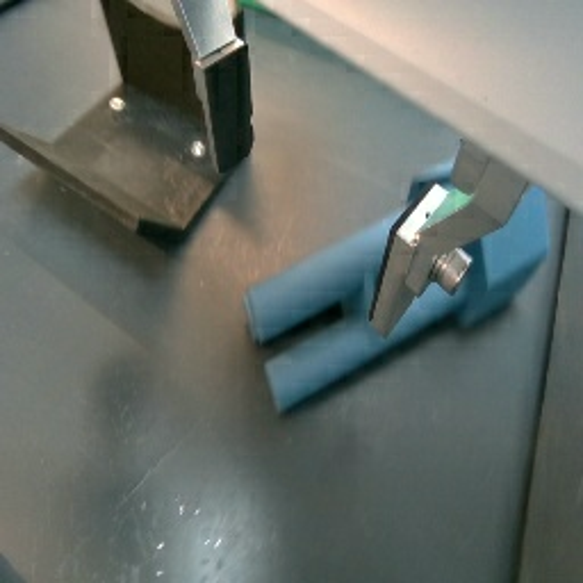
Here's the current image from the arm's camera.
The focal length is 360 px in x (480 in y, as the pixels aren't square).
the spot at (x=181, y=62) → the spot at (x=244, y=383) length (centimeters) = 17
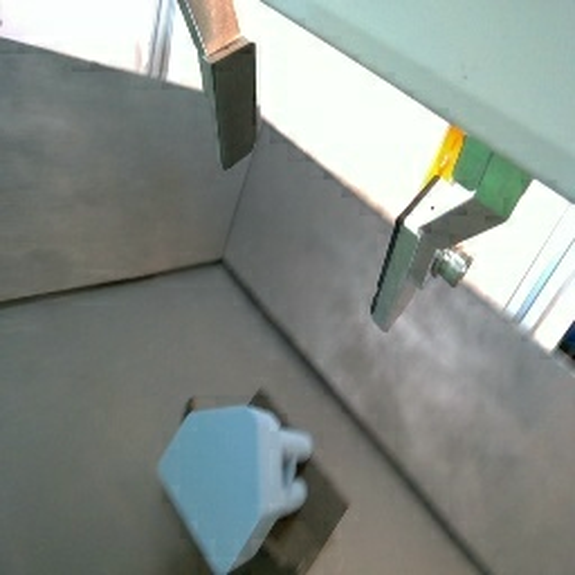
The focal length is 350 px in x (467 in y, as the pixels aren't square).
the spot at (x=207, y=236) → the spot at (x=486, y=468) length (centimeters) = 43
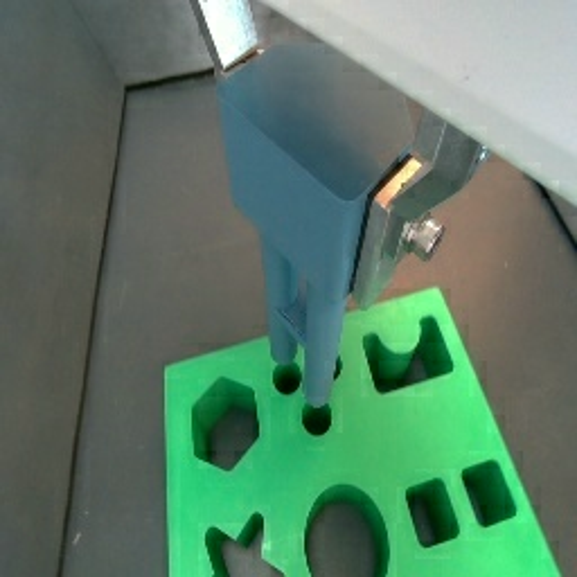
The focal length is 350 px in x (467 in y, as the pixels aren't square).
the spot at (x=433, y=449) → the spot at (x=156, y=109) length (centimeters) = 48
